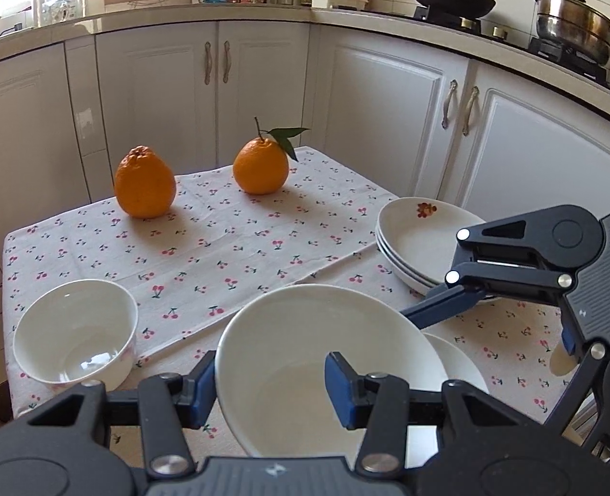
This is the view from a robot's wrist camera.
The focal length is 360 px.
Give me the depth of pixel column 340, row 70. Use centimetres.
113.6 centimetres

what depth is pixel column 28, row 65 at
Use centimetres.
63.2 centimetres

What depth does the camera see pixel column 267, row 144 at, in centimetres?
48.2 centimetres

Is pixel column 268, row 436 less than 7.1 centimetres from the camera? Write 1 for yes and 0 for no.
0

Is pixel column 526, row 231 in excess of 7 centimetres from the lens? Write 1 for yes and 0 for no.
1

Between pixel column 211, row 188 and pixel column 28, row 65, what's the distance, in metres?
0.704 metres

